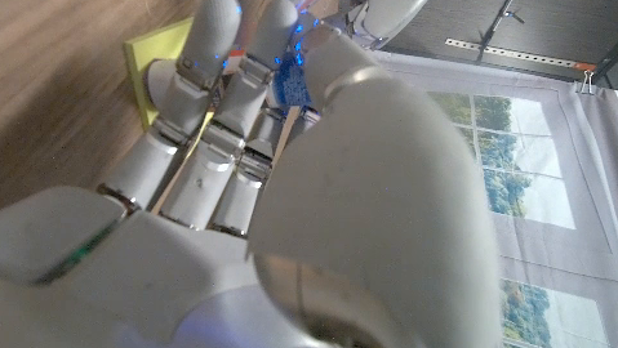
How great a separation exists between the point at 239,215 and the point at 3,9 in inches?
3.70

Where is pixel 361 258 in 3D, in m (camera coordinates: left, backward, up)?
(-0.009, -0.053, -0.014)

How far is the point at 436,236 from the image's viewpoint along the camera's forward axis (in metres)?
0.05

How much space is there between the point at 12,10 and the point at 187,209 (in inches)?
3.06

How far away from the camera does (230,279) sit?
6.3 centimetres

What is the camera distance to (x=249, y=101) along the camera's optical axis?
10.8 centimetres

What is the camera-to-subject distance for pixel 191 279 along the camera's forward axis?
61mm

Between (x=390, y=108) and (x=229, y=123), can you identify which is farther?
(x=229, y=123)

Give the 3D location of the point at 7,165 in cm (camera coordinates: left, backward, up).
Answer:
(10.3, -8.9, 0.3)

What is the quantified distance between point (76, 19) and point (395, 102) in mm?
118

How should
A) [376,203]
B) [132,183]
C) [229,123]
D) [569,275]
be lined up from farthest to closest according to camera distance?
[569,275]
[229,123]
[132,183]
[376,203]

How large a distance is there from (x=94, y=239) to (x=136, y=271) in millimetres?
14

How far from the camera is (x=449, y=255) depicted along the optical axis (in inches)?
1.96

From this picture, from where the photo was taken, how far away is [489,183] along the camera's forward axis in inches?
31.86

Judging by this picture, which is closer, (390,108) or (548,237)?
(390,108)

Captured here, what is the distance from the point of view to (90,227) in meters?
0.06

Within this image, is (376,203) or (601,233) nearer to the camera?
(376,203)

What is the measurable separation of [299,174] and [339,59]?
3.7cm

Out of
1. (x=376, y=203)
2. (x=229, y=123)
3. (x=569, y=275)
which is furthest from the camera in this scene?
(x=569, y=275)

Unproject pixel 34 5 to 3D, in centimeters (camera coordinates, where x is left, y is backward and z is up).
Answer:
(9.0, -8.4, 5.1)

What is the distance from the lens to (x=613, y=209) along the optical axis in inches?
30.49

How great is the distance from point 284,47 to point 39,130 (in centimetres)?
9.5

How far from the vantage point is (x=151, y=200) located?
0.09m
